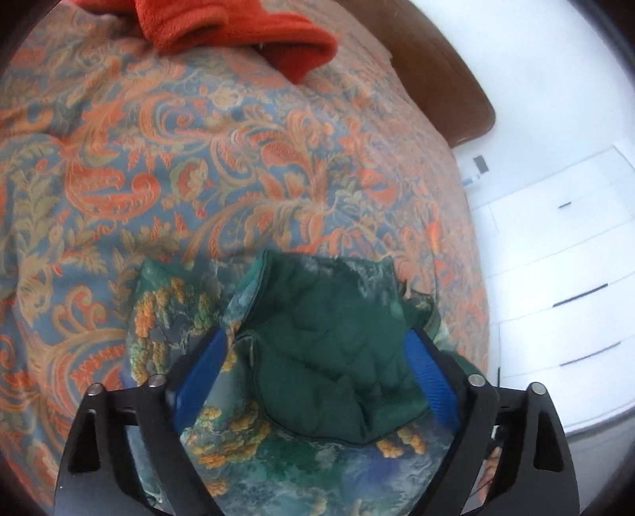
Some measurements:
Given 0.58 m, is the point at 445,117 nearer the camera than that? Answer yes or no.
no
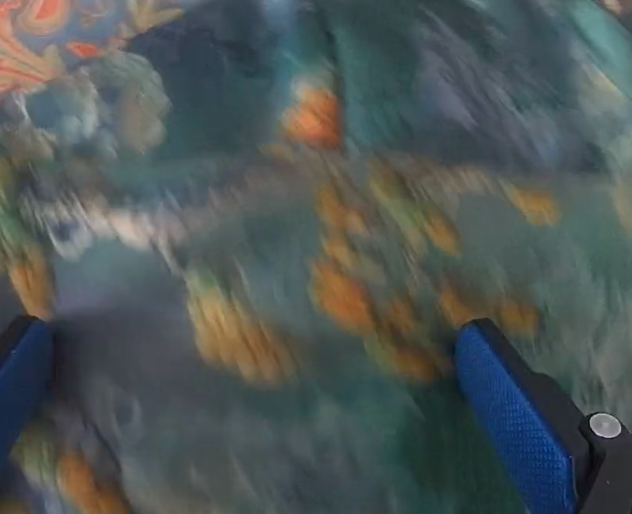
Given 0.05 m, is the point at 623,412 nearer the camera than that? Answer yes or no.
no
